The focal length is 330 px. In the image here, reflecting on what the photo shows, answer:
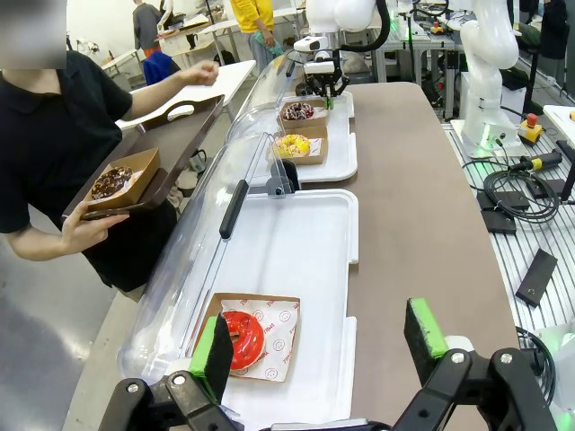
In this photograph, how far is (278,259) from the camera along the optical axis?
538mm

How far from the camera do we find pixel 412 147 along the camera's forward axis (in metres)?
0.75

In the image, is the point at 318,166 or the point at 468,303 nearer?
the point at 468,303

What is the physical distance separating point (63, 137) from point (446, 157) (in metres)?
0.83

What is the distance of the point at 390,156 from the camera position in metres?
0.73

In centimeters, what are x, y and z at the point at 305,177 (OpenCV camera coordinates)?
(5.2, -9.6, 69.0)

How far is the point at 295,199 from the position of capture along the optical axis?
0.63m

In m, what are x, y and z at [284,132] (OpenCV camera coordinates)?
(0.010, -0.234, 0.826)

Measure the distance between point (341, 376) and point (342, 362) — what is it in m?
0.02

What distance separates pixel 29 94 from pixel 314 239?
578 millimetres

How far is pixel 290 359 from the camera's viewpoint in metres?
0.41

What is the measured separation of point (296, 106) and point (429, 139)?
38.6cm

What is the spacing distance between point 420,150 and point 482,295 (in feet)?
1.36

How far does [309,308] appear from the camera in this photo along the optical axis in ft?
1.55

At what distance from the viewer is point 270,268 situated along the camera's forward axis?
527 millimetres

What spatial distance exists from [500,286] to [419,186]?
0.912 ft

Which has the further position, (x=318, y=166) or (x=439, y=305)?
(x=318, y=166)

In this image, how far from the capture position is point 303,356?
41.8 centimetres

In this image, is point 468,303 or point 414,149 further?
point 414,149

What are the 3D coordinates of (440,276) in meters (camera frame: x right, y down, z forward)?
(0.264, 0.089, 0.491)

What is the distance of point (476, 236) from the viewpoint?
1.761ft
